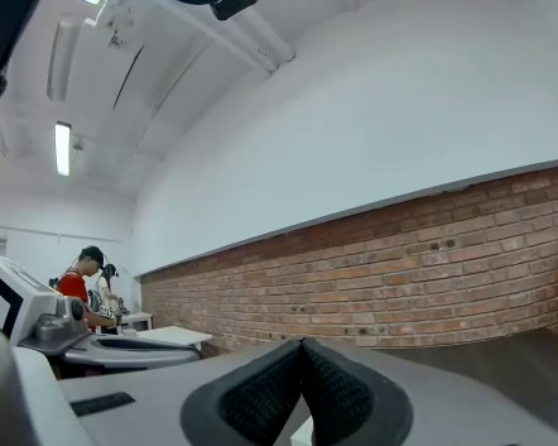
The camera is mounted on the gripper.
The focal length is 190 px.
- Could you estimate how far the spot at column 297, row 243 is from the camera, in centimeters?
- 112.9 cm.
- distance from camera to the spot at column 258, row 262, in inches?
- The spot at column 258, row 262 sits about 51.6 in away.
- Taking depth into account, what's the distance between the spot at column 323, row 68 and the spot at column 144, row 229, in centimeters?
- ~338.9 cm
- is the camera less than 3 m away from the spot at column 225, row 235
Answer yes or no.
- yes
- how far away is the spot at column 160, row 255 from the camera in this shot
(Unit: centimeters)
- Around 224.5 cm.
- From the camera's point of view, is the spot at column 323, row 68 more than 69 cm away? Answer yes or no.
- yes
